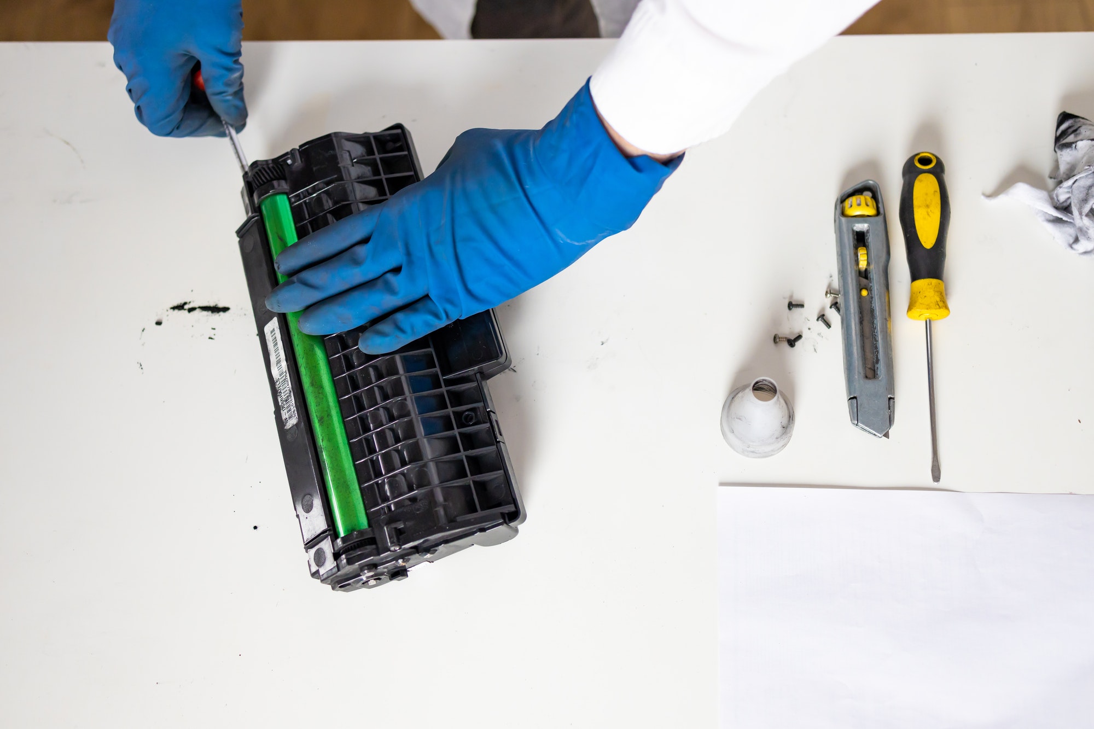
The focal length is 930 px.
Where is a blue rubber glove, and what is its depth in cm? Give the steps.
Position in the image: (469, 231)
Edges: (272, 310), (679, 159)
Span in pixels = sqrt((679 - 272)**2 + (310 - 159)**2) = 434 px
Physical span ~ 28.7 cm
Depth = focal length * physical span / span in pixels = 930 * 28.7 / 434 = 61.5 cm
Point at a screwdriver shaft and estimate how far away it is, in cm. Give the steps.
Position in the image: (931, 403)
Edges: (926, 320), (935, 482)
Span in pixels = sqrt((935 - 926)**2 + (482 - 320)**2) = 162 px
Physical span ~ 11.5 cm
Depth = focal length * physical span / span in pixels = 930 * 11.5 / 162 = 66.0 cm
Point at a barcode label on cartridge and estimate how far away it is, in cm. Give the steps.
Position in the image: (280, 374)
Edges: (270, 320), (290, 427)
Span in pixels = sqrt((290 - 270)**2 + (427 - 320)**2) = 109 px
Physical span ~ 7.4 cm
Depth = focal length * physical span / span in pixels = 930 * 7.4 / 109 = 63.1 cm
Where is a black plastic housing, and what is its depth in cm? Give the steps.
Position in the image: (384, 394)
Edges: (318, 138), (430, 558)
Span in pixels = sqrt((430 - 318)**2 + (558 - 138)**2) = 435 px
Physical span ~ 28.6 cm
Depth = focal length * physical span / span in pixels = 930 * 28.6 / 435 = 61.1 cm
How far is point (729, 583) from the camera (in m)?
0.641
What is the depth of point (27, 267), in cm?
72.8
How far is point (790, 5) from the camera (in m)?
0.470
